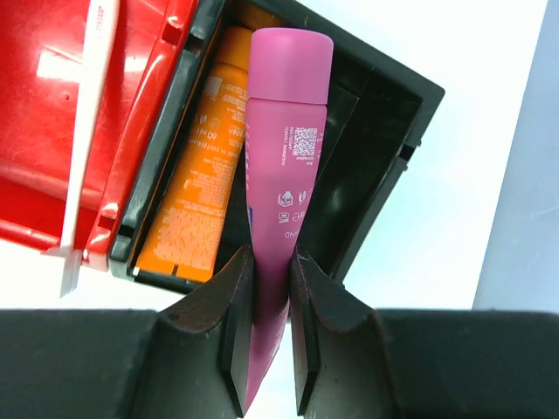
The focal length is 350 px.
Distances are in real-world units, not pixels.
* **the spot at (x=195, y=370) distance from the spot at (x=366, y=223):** 145 millimetres
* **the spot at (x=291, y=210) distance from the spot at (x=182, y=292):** 125 millimetres
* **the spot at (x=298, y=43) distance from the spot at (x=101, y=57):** 134 millimetres
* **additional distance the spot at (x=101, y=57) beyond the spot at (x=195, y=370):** 137 millimetres
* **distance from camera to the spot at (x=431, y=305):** 309 millimetres
